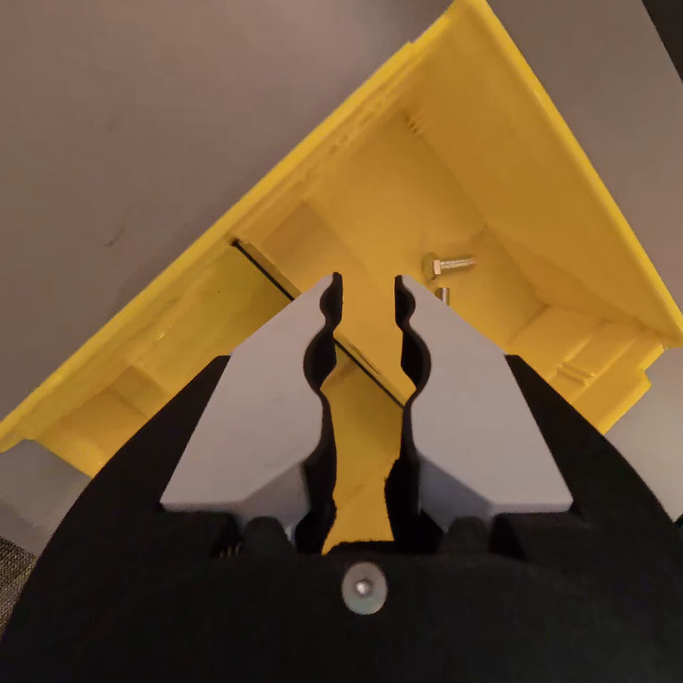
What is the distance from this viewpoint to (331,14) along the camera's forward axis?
9.06 inches

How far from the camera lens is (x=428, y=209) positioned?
264 millimetres

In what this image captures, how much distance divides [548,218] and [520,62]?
90 millimetres

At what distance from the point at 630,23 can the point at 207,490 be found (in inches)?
15.27

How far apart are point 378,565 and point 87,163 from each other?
10.78 inches

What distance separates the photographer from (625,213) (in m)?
0.287

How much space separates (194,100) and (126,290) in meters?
0.124

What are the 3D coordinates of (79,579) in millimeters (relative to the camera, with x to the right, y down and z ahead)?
(-35, 32, 59)

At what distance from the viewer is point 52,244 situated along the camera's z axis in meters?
0.246

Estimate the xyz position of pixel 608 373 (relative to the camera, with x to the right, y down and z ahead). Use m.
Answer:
(0.160, 0.017, 0.223)

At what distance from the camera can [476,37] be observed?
15.7cm

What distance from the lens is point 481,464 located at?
0.069 metres

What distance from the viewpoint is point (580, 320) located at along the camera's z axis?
10.30 inches

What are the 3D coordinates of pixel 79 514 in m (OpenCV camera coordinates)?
(-0.040, 0.026, 0.066)

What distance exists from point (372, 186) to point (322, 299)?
0.169 metres

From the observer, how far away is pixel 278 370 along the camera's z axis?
0.091 metres

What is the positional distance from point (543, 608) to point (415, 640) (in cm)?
1.6

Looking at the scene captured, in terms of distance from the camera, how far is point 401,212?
263mm
